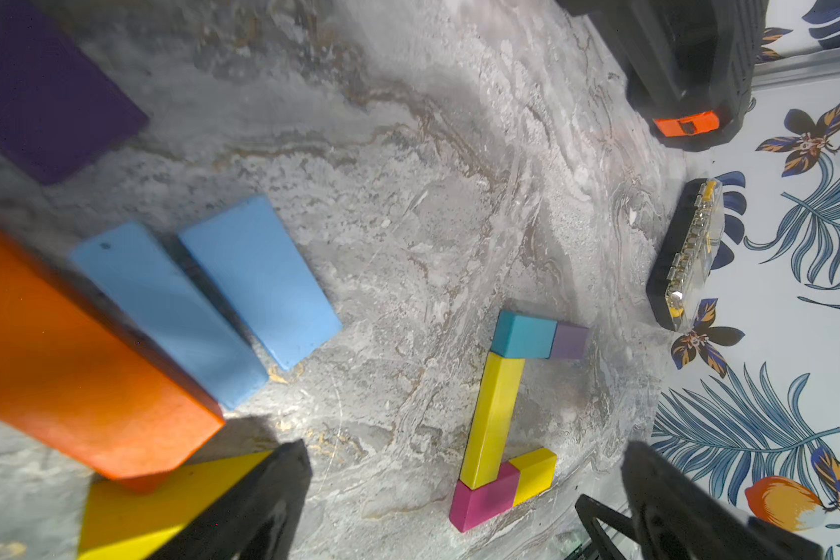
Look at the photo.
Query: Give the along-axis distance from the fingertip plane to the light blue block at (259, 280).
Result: Around 0.046 m
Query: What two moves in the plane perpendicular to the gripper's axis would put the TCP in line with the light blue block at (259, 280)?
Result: 0.075 m left, 0.031 m up
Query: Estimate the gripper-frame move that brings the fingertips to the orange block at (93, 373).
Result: 0.113 m left, 0.017 m up, 0.016 m forward
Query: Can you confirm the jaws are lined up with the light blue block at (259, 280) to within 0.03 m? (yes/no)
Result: No
